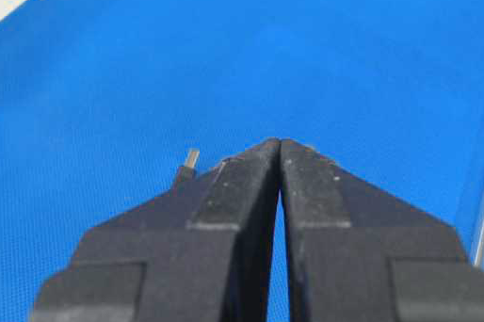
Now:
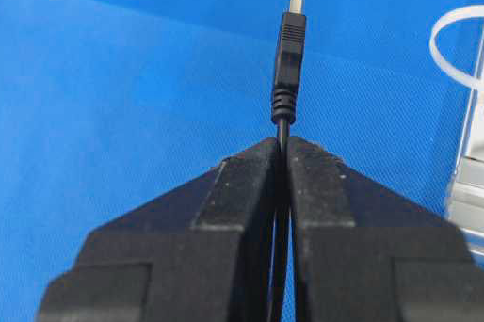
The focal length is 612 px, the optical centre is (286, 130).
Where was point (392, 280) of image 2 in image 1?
on the gripper
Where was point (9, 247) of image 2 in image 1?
out of view
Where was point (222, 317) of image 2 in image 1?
on the gripper
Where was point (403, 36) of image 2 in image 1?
out of view
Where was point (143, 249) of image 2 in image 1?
on the gripper
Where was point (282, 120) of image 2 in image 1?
moved
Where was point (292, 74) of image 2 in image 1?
moved
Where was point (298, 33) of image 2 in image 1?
moved
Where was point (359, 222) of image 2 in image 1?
on the gripper
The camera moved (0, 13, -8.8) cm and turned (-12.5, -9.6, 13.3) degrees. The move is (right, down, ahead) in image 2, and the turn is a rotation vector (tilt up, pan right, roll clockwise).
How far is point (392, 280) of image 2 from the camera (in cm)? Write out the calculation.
Same point in image 1: it moves with the camera, so can't triangulate
Depth by eye ≈ 7.2 cm
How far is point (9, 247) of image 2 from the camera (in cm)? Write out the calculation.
Same point in image 1: out of view, so can't triangulate
Depth by eye ≈ 25.6 cm
